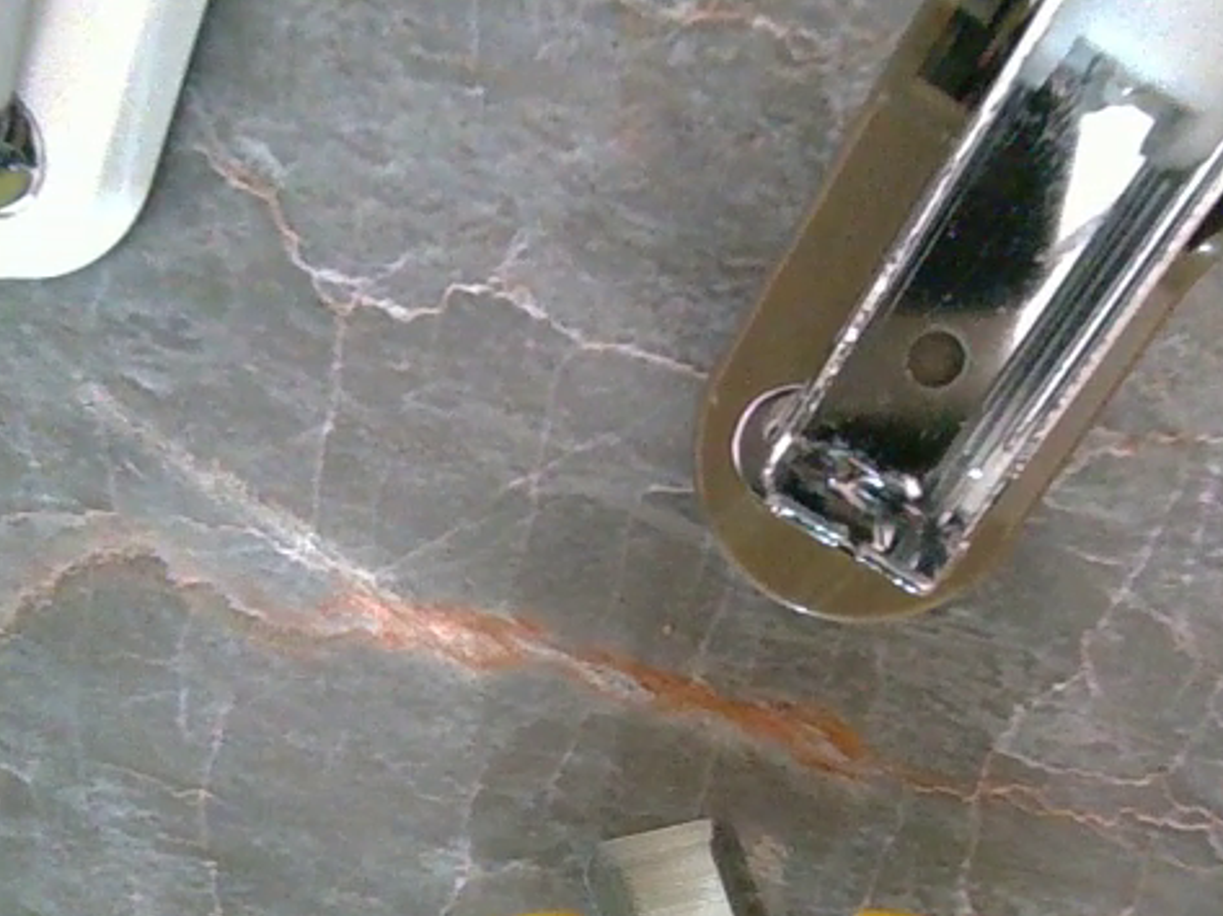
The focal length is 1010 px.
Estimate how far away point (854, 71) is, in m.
0.078
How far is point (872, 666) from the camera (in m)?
0.093
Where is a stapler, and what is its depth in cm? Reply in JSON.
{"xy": [1074, 133], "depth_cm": 6.1}
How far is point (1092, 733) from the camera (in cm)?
9.3
